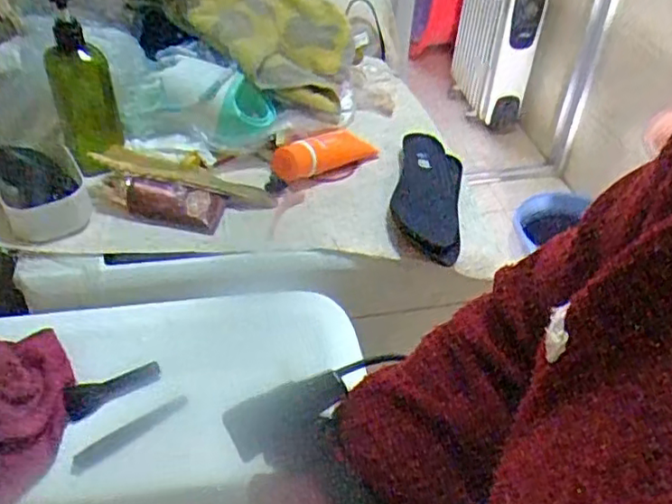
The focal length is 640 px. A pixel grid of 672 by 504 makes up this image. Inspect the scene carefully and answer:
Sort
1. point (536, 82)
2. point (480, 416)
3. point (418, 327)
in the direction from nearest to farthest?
point (480, 416)
point (418, 327)
point (536, 82)

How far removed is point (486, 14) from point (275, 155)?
190.3cm

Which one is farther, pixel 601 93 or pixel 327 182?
pixel 601 93

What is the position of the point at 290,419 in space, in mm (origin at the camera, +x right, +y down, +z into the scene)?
(-26, 96, 364)

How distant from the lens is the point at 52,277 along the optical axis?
1.902 feet

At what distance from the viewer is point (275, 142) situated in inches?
28.04

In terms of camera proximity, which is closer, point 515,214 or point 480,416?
point 480,416

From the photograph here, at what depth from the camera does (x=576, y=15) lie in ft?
7.45

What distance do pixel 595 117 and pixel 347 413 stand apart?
2.09m

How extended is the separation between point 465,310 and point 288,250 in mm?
269

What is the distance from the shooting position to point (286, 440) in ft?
1.18

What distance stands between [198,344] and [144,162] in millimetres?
209

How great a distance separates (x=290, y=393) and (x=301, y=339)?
0.697 ft

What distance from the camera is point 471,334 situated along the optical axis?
366mm

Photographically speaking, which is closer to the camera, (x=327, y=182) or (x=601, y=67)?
(x=327, y=182)

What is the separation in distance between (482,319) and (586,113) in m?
2.04

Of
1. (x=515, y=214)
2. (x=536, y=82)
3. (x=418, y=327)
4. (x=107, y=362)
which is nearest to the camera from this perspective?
(x=107, y=362)

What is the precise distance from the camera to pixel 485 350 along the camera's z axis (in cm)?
35.4

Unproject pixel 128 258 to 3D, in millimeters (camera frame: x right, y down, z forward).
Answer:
(-193, 6, 594)

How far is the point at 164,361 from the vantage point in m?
0.54

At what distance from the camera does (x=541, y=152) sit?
93.72 inches

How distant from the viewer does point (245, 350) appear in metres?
0.56

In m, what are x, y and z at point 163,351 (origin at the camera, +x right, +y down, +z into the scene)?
(-0.147, 0.085, 0.545)
